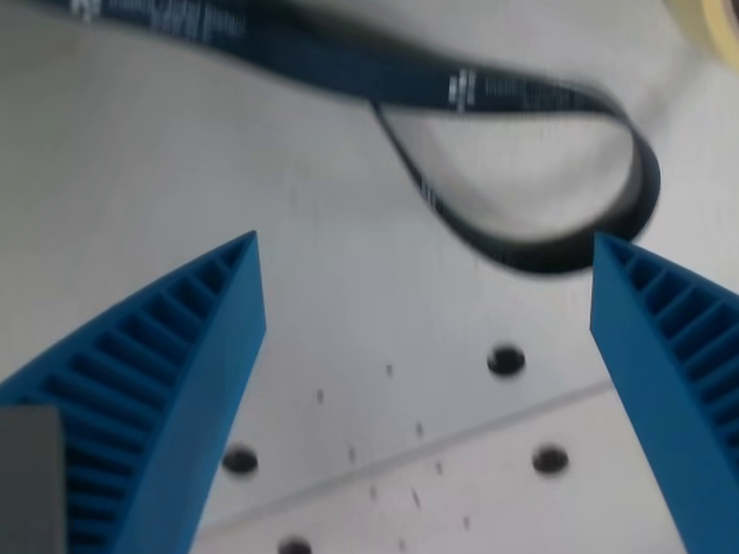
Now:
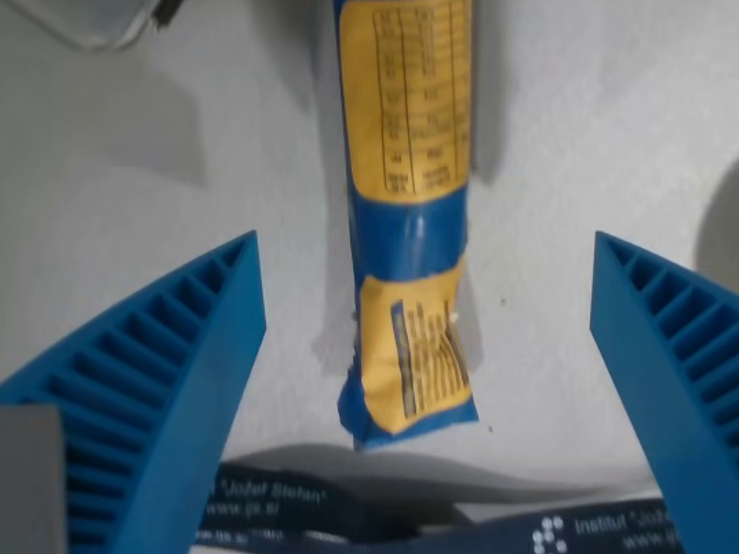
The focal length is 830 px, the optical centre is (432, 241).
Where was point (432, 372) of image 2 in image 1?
out of view
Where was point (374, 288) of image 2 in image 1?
out of view
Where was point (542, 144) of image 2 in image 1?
out of view
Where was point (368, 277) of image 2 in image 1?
out of view
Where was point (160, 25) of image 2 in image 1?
out of view
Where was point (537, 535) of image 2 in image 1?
[453, 88]
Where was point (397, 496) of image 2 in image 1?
[344, 41]
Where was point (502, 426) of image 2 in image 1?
out of view
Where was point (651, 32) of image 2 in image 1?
out of view
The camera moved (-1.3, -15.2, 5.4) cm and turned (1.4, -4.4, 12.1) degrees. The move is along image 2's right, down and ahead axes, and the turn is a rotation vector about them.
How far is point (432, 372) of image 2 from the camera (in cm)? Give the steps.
Same point in image 1: out of view, so can't triangulate
Estimated depth ≈ 23.1 cm
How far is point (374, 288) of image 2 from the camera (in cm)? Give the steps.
Same point in image 1: out of view, so can't triangulate
Estimated depth ≈ 21.9 cm
